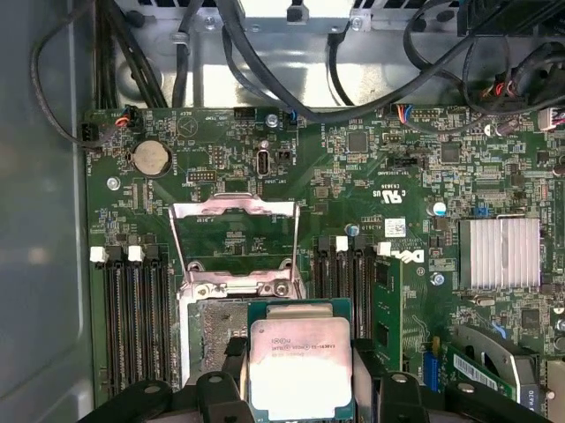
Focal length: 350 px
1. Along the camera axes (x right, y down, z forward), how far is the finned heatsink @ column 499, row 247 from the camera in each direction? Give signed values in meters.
[0.131, 0.019, 0.208]
